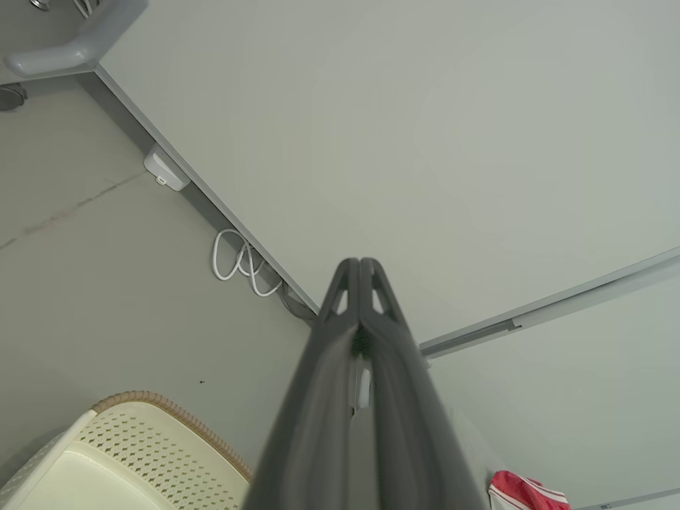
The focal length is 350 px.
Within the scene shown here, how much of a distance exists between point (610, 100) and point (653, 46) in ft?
0.32

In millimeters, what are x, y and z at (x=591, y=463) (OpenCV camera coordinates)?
(876, 733, 1135)

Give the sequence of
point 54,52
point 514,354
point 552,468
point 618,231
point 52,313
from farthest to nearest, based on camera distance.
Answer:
point 552,468 → point 514,354 → point 618,231 → point 54,52 → point 52,313

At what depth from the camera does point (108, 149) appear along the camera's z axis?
69.2cm

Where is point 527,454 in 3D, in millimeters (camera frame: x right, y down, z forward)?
(648, 693, 1156)

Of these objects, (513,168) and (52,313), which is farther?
(513,168)

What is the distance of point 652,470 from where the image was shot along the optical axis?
111.1 centimetres

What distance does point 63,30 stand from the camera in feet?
2.35

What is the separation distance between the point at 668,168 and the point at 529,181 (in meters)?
0.26

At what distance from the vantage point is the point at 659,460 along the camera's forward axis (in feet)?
3.53

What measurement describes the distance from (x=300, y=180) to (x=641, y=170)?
669mm

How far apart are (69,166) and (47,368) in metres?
0.34

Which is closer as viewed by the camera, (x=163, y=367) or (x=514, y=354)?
(x=163, y=367)

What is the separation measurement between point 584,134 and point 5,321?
929mm

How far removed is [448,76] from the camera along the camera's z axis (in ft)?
1.89

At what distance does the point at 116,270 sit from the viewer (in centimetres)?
60.4

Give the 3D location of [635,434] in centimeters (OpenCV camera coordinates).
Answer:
(94.5, 57.9, 102.1)

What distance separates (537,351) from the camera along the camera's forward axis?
89.5 centimetres

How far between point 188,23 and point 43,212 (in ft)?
1.26

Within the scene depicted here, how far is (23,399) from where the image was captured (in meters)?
0.44

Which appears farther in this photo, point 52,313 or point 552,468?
point 552,468

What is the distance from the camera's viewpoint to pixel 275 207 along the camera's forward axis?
0.77 meters

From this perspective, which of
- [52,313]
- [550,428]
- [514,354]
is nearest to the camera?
[52,313]
